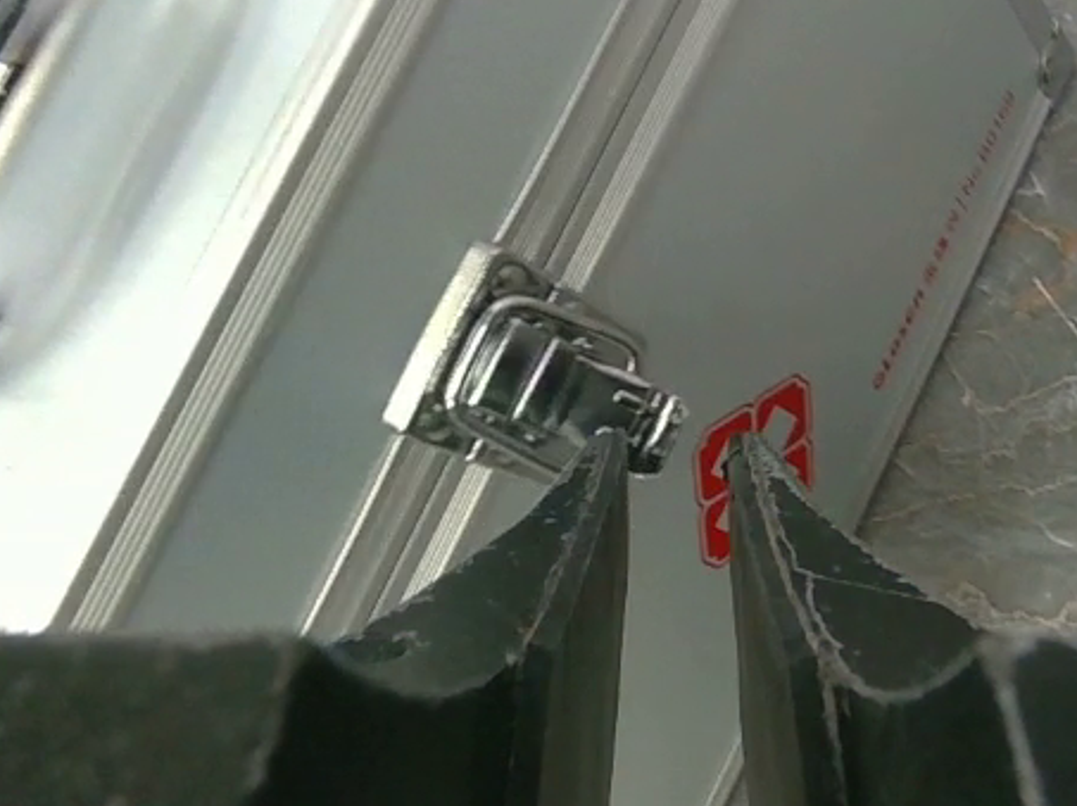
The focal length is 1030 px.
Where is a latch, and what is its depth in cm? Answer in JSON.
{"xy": [519, 381], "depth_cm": 14.6}
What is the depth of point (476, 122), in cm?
13.9
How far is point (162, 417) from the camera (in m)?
0.121
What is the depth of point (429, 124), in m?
0.135
